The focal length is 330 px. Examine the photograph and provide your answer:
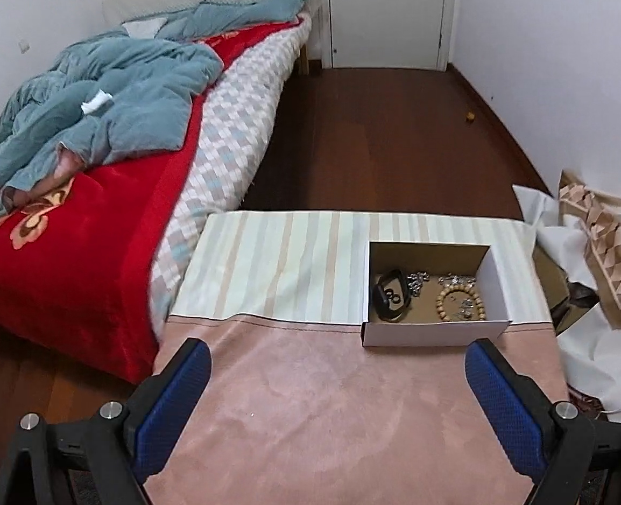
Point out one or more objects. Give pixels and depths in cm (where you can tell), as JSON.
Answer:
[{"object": "wooden bead bracelet", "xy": [460, 304]}, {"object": "open white cardboard box", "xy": [434, 333], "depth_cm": 36.5}, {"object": "patterned wooden box", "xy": [608, 236], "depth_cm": 64.6}, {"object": "striped cloth", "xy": [279, 273], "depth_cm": 49.2}, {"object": "pink cloth", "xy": [345, 441], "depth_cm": 33.8}, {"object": "bed", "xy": [64, 225], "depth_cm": 53.1}]

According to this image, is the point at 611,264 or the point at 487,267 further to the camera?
the point at 611,264

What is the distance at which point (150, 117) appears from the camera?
65.3 cm

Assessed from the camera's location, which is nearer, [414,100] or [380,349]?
[380,349]

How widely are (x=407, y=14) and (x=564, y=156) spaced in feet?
5.110

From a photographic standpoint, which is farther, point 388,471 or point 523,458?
point 388,471

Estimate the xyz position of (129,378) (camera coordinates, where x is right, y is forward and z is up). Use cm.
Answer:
(-38.6, 58.7, -26.5)

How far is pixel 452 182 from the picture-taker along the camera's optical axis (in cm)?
127.0

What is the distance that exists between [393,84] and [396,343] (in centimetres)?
199.7

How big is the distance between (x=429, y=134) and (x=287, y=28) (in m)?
0.920

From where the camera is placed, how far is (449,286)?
1.470 ft

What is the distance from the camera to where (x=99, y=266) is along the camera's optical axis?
1.520 feet

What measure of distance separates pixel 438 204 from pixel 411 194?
11.4 cm

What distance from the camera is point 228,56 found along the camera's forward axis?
3.540ft

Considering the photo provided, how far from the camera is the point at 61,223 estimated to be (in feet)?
1.767

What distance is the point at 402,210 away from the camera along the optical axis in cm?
118.5

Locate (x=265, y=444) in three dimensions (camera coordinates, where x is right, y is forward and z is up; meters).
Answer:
(-0.057, 0.342, -0.227)

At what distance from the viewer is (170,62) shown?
0.834 m
